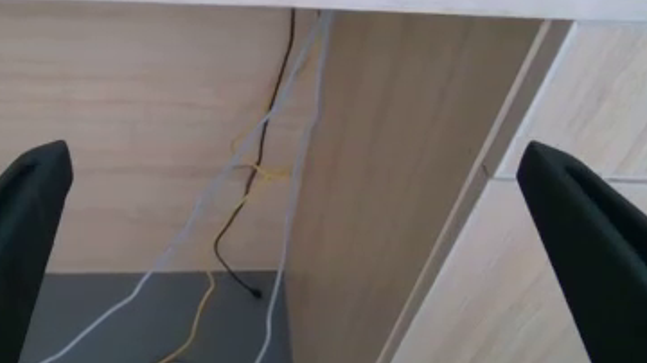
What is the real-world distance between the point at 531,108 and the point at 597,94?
0.129 feet

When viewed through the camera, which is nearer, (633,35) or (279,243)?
(633,35)

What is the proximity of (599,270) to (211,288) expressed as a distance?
1.200 metres

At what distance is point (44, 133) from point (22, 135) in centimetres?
3.6

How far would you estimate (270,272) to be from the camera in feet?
4.287

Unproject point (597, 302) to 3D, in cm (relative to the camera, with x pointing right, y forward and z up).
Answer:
(4.9, 11.4, -2.2)

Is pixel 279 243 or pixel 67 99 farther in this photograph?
pixel 279 243

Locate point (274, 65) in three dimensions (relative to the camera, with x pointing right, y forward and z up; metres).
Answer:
(-0.079, 0.932, 0.180)

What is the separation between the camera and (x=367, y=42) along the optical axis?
0.723m

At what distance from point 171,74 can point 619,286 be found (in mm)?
881

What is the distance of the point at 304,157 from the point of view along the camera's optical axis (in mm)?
1046

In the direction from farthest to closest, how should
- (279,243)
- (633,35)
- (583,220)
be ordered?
(279,243)
(633,35)
(583,220)

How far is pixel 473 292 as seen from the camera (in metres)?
0.551

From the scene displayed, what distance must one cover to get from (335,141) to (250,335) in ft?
1.756

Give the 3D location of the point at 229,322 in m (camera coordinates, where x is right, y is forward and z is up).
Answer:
(-0.196, 1.218, -0.290)

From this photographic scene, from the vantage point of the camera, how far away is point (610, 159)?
43.9 cm

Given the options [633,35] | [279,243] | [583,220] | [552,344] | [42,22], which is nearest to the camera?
[583,220]

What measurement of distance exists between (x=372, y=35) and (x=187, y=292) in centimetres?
75.6

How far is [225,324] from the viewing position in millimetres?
1214

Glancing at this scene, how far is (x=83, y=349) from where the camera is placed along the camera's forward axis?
1132 mm

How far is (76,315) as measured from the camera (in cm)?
117.1

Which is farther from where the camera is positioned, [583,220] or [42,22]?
[42,22]

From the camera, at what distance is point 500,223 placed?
0.478m
